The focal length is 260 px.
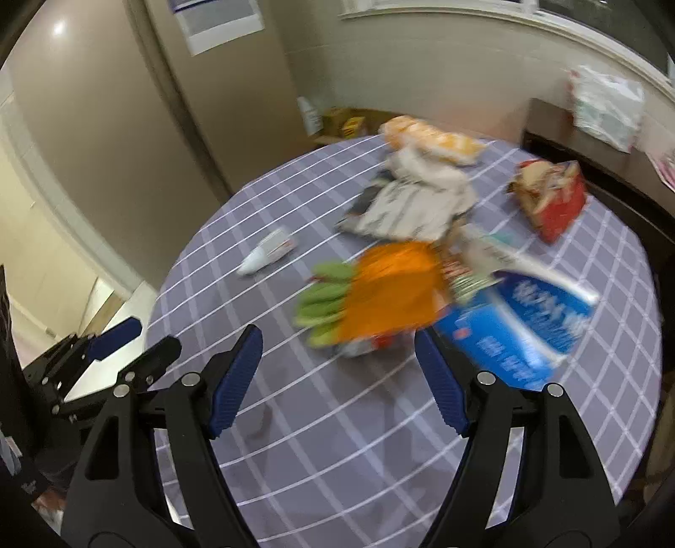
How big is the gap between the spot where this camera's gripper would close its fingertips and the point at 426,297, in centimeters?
5.7

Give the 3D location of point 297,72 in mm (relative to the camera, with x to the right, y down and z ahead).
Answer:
(-247, -1108, 1232)

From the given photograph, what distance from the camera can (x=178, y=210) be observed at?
2.429ft

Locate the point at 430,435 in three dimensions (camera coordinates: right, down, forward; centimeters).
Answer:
(5.8, 11.1, 13.0)

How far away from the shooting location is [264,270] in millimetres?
241

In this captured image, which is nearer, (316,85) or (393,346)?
(393,346)

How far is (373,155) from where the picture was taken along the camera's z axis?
1.081ft

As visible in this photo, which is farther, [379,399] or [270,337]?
[270,337]

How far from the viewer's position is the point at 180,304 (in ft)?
0.774

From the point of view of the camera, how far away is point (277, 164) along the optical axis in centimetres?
99.8

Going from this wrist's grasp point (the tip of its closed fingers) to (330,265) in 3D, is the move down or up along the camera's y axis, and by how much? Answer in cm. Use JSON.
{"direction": "up", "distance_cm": 3.2}

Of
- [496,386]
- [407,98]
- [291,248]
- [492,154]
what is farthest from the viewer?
[407,98]

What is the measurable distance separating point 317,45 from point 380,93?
448 mm

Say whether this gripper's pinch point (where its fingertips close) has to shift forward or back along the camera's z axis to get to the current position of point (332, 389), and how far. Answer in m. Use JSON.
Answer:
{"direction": "forward", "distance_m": 0.034}

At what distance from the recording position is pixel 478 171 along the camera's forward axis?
273 millimetres

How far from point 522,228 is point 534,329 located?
0.398ft

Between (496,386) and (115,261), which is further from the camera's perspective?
(115,261)

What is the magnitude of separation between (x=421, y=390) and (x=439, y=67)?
1.135 metres

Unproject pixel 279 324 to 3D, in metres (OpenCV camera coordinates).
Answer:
(-0.048, 0.052, 0.202)

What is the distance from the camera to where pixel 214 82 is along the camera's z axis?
24.31 inches

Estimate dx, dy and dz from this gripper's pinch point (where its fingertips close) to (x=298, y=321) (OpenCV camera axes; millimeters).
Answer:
(-31, 9, 58)

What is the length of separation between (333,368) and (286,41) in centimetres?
164.2

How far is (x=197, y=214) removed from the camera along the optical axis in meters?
0.805

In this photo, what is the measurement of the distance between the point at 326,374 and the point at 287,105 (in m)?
1.027

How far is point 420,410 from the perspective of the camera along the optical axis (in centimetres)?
14.2

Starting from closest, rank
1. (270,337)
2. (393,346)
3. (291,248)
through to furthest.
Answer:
(393,346) → (270,337) → (291,248)

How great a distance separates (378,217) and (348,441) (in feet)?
0.594
